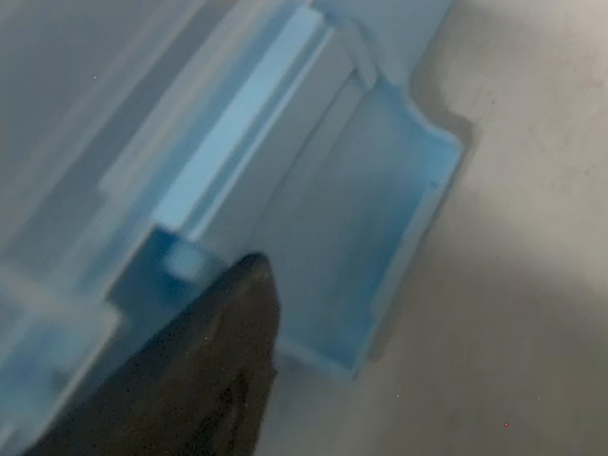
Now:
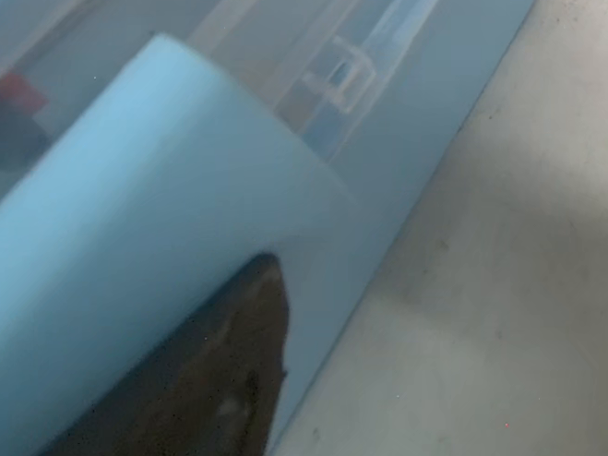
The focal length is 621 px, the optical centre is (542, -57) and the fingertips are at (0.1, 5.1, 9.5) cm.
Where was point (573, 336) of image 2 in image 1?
[556, 195]
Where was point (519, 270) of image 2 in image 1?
[500, 131]
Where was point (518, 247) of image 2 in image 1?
[498, 110]
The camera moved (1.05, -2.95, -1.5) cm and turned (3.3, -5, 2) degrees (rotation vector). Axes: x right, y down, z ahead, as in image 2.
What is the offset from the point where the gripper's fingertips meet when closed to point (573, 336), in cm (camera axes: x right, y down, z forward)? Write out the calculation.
Same point in image 1: (556, 195)
Lens distortion: small, but non-square pixels can throw off triangulation
Depth ≈ 16.2 cm
Right of the camera ≈ 0.8 cm
Down from the camera ≈ 9.6 cm
Offset = (right, down, depth) - fingertips = (0.8, 9.6, 16.2) - (0.1, 5.1, 9.5) = (0.7, 4.5, 6.7) cm
Is that point where the fingertips would close? no
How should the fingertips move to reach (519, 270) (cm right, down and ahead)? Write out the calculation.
Same point in image 1: (500, 131)
Lens distortion: small, but non-square pixels can throw off triangulation
Depth ≈ 17.3 cm
Right of the camera ≈ -0.6 cm
Down from the camera ≈ 8.5 cm
Offset = (right, down, depth) - fingertips = (-0.6, 8.5, 17.3) - (0.1, 5.1, 9.5) = (-0.7, 3.4, 7.8) cm
Is that point where the fingertips would close? no
